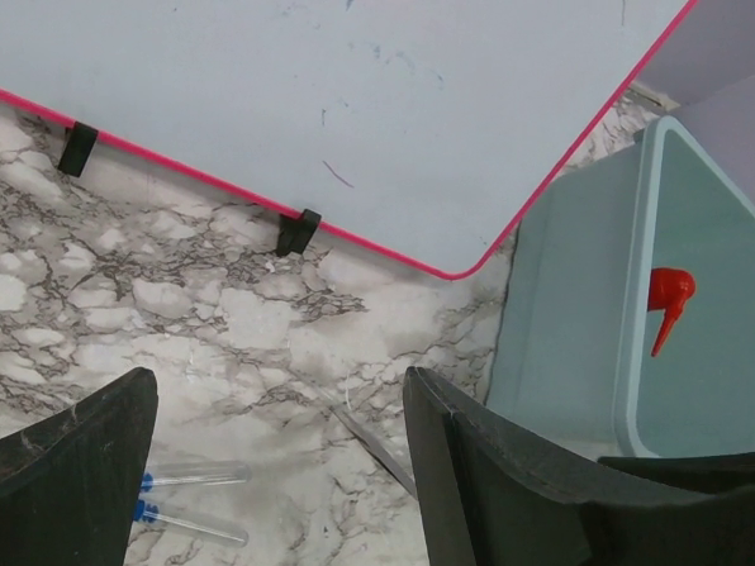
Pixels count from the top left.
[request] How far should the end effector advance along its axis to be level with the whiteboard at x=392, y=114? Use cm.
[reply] approx. 23.9 centimeters
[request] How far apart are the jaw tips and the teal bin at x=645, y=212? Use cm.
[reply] approx. 38.5 centimeters
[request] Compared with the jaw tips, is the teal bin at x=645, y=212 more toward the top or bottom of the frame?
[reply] top
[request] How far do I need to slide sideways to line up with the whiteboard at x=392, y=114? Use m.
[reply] 0.062 meters to the right
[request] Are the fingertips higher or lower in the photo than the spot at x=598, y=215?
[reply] lower
